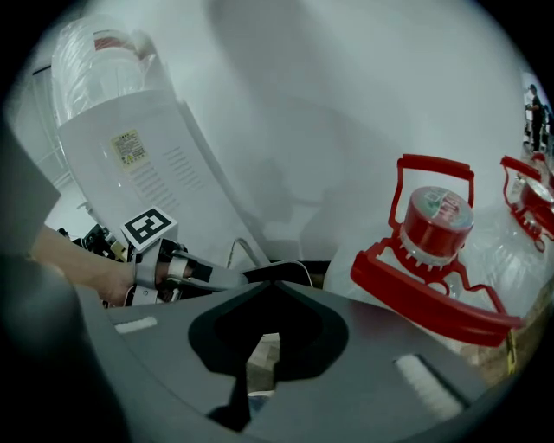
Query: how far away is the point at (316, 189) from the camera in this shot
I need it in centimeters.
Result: 30.8 cm.
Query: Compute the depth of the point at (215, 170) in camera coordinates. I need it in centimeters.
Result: 33.4 cm.
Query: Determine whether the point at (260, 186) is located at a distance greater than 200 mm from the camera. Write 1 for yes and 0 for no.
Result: 1
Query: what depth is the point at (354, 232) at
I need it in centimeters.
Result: 35.3 cm.
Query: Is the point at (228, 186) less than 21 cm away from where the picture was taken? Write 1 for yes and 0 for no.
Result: 0
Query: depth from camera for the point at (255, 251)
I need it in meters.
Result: 0.475 m.
